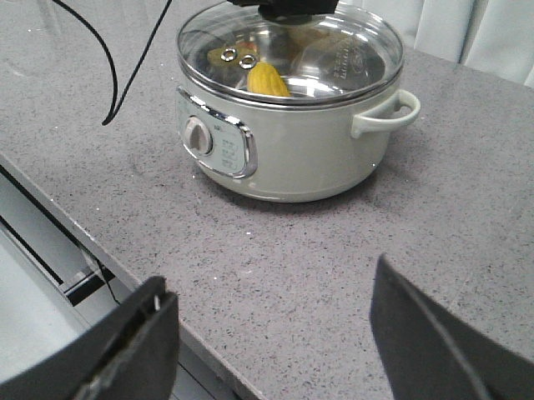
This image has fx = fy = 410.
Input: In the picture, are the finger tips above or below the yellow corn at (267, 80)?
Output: below
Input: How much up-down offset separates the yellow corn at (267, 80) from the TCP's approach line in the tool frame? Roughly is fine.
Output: up 23 millimeters
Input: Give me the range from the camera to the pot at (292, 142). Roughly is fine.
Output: about 378 millimeters
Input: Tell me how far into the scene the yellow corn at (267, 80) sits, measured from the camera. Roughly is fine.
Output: about 478 millimeters
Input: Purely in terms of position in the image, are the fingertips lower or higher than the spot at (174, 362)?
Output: higher
